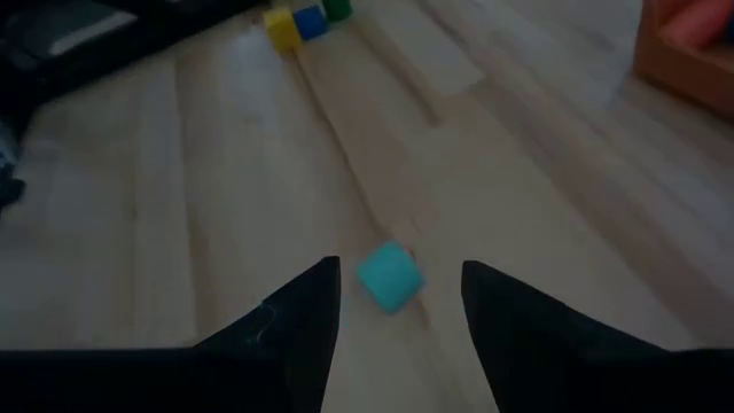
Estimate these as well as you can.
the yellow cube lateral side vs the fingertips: Left
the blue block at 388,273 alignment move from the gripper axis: 1mm left, 55mm down
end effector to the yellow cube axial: 341mm
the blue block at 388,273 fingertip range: 109mm
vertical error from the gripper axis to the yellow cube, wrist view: 98mm up
